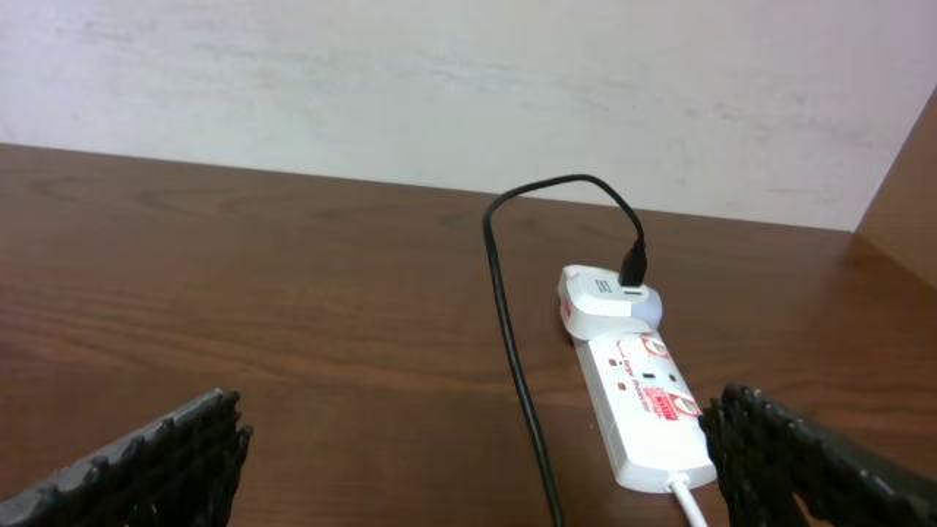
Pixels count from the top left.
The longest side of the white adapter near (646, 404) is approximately 15.8 cm.
